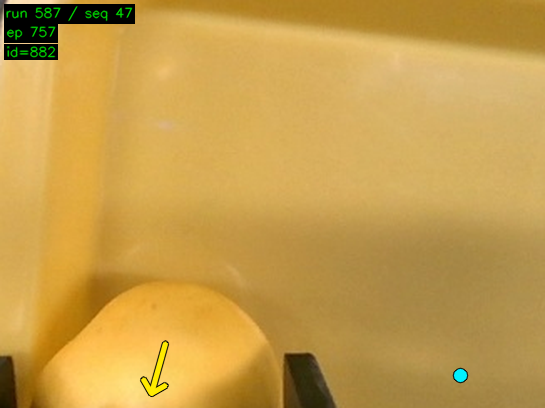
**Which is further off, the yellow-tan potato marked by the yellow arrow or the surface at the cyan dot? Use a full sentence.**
Comparing how far the yellow-tan potato marked by the yellow arrow and the surface at the cyan dot are from the camera, the farther is the surface at the cyan dot.

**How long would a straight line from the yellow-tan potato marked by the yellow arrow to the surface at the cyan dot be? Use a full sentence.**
The segment joining the yellow-tan potato marked by the yellow arrow and the surface at the cyan dot has a length of 10.2 cm.

